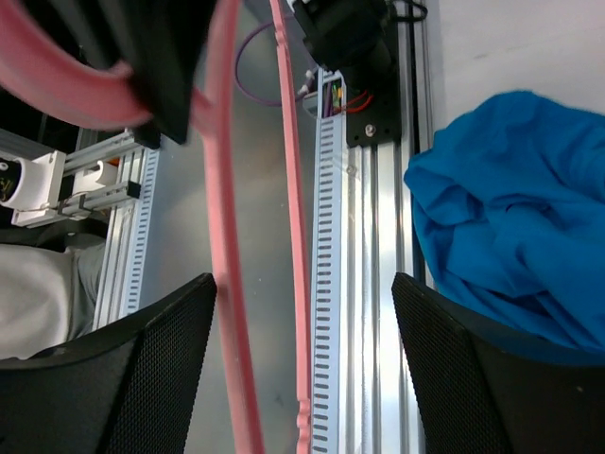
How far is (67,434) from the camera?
62 mm

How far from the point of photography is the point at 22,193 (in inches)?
30.43

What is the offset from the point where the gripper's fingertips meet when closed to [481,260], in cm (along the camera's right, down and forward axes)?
(15.8, 0.7, 18.0)

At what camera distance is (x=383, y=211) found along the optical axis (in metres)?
0.439

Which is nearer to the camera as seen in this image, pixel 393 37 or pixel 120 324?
pixel 120 324

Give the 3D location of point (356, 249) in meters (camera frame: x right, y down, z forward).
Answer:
(0.061, 0.022, 0.445)

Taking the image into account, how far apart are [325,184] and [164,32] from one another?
37.6 centimetres

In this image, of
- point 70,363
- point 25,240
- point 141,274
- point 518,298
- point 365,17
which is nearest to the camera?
point 70,363

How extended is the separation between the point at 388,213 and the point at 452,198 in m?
0.091

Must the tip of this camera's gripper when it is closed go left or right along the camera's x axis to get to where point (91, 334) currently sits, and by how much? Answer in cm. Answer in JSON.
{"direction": "left", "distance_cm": 4.8}

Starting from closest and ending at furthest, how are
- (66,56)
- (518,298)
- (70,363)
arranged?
1. (70,363)
2. (66,56)
3. (518,298)

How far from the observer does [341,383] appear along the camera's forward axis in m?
0.418

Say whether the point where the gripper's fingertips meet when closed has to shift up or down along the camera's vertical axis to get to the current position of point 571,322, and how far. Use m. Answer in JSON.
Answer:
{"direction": "down", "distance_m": 0.050}

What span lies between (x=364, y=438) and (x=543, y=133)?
0.352 meters

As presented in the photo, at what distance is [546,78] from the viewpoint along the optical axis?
0.383 metres

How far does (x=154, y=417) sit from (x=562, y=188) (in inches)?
12.65

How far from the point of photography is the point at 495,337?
3.22 inches

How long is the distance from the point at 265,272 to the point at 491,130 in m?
0.321

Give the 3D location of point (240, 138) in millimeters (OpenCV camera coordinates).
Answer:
(-105, -149, 594)

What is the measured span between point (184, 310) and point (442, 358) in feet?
0.246

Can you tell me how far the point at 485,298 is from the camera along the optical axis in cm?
31.6

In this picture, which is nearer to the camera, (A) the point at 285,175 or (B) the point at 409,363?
(B) the point at 409,363

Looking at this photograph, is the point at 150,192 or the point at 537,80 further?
the point at 150,192

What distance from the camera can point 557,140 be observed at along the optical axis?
0.332 metres

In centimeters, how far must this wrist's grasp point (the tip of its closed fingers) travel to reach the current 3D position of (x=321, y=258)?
31.8

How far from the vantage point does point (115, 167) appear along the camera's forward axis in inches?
30.12

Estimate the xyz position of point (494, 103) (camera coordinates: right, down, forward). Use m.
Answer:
(0.183, -0.124, 0.357)
